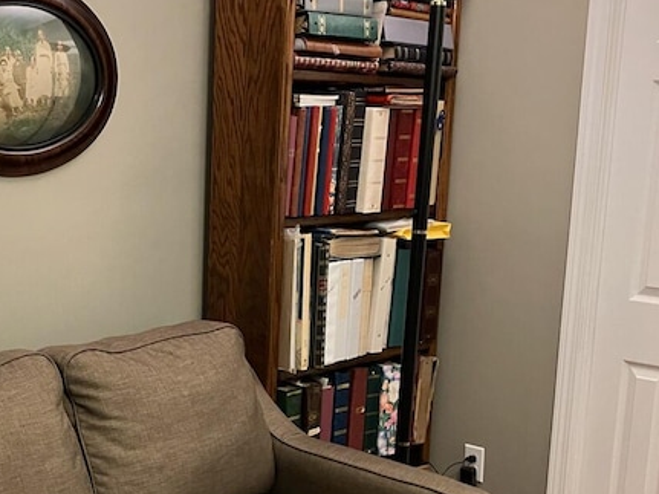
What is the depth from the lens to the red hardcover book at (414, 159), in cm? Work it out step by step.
Opposite edges: (420, 110), (408, 210)
Actual size across the line of sight ≈ 29.8 cm
Size in the image = √((420 - 408)² + (210 - 110)²) = 101 px
Focal length ≈ 1090 px
Depth = focal length × actual size / size in the image = 1090 × 29.8 / 101 = 321.6 cm
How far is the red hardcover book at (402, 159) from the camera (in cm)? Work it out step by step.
Opposite edges: (407, 107), (397, 210)
Actual size across the line of sight ≈ 30.2 cm
Size in the image = √((407 - 397)² + (210 - 107)²) = 103 px
Depth = focal length × actual size / size in the image = 1090 × 30.2 / 103 = 319.6 cm
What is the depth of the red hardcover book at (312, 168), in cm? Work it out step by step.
Opposite edges: (316, 106), (305, 215)
Actual size across the line of sight ≈ 29.3 cm
Size in the image = √((316 - 305)² + (215 - 106)²) = 110 px
Depth = focal length × actual size / size in the image = 1090 × 29.3 / 110 = 290.3 cm
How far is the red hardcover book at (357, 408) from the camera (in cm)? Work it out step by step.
Opposite edges: (360, 367), (355, 449)
Actual size across the line of sight ≈ 24.6 cm
Size in the image = √((360 - 355)² + (449 - 367)²) = 82 px
Depth = focal length × actual size / size in the image = 1090 × 24.6 / 82 = 327.0 cm
